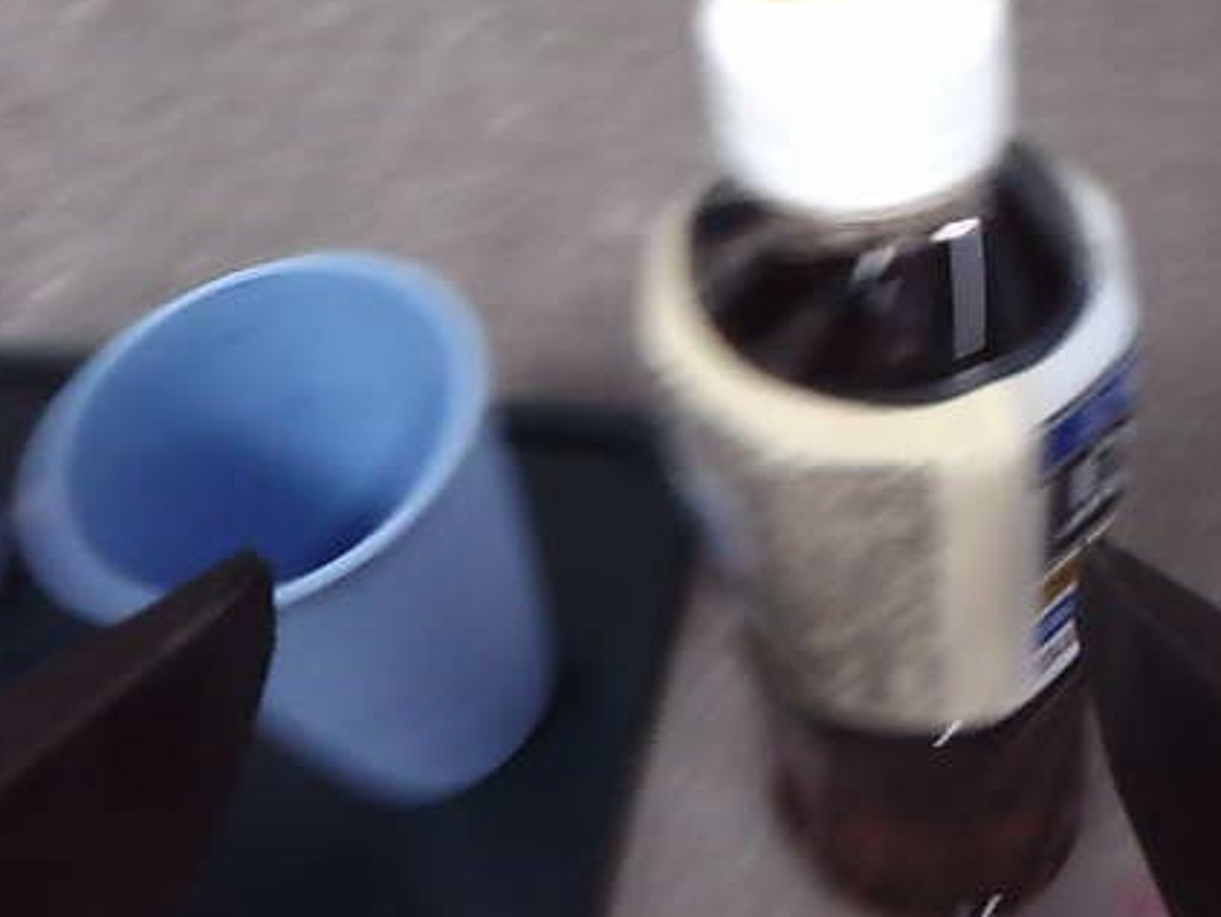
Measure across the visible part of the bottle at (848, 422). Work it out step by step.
Physical size ≈ 5.6 cm
Endpoints: (669, 422), (1129, 422)
Apparent size = 1129 - 669 = 460 px
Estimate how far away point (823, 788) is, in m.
0.229
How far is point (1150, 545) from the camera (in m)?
0.312
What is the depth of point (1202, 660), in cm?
9.7
